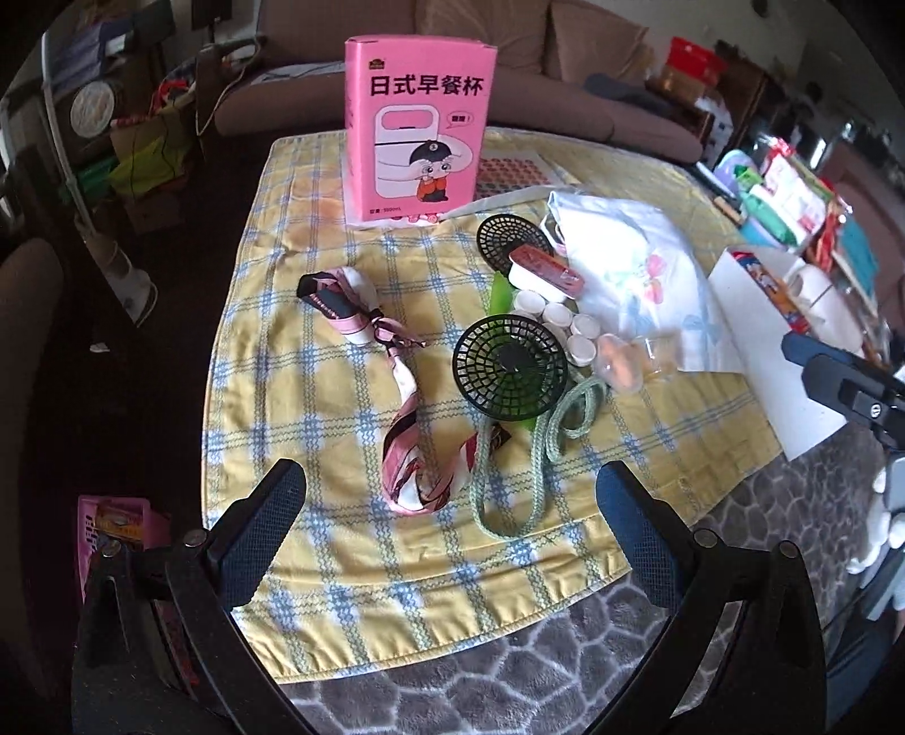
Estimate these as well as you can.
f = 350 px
> Is the black fan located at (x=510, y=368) too wide for a parallel gripper with a 2.8cm stroke? (Y/N)
Y.
> To bring the black fan over to the pink box located at (x=416, y=93), does the robot need to move it down or up in the image?
up
